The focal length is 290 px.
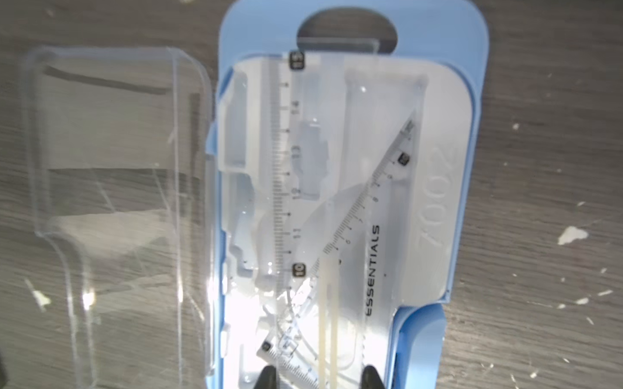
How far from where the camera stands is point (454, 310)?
127mm

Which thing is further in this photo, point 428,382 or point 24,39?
point 24,39

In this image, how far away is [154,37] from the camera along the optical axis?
0.144 m

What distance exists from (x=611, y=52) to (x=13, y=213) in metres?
0.298

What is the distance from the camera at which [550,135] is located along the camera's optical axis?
11.2cm

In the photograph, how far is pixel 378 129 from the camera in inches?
4.27

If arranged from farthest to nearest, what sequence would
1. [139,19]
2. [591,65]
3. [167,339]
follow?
1. [167,339]
2. [139,19]
3. [591,65]

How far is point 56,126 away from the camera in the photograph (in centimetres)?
16.2

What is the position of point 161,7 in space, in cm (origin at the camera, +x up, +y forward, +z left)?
(7.8, 14.2, 6.7)

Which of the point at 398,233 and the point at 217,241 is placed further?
the point at 217,241

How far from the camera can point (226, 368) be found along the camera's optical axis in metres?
0.137

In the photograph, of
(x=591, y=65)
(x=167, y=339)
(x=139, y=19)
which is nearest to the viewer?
(x=591, y=65)

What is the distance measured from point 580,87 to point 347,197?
0.099m

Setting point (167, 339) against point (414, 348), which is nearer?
point (414, 348)

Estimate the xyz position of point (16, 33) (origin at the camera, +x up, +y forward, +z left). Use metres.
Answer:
(0.074, 0.161, 0.147)

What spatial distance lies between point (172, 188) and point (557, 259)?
0.181 m

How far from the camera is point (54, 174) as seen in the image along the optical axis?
16.7cm

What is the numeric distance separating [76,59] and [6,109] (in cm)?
5.2

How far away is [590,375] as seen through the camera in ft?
0.382

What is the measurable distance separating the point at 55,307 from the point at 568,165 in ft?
0.907

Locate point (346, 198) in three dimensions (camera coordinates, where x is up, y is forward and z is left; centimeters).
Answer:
(-0.2, 11.4, -1.4)

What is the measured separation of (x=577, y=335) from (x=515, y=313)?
0.027 meters

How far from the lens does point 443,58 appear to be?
4.24 inches
